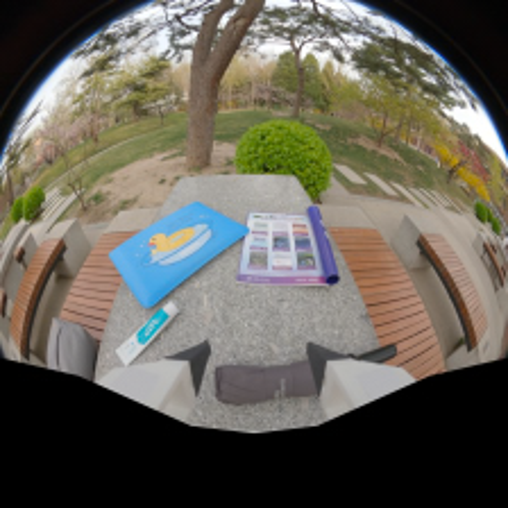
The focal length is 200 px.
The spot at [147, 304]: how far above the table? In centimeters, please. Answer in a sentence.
It's 1.7cm up.
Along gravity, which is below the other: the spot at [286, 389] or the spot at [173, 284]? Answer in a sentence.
The spot at [173, 284] is lower.
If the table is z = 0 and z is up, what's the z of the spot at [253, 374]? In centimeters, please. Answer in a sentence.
Its height is 5.2cm.
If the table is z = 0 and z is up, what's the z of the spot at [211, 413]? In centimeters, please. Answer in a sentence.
Its height is 0.0cm.
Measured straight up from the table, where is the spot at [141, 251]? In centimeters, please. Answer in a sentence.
It's 3.2cm up.
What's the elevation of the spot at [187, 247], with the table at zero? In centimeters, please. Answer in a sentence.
Its height is 2.9cm.
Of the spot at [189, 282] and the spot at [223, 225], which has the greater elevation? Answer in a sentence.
The spot at [223, 225] is higher.
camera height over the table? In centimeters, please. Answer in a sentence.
It's 34.6cm up.
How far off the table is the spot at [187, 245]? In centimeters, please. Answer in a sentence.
Its height is 3.0cm.
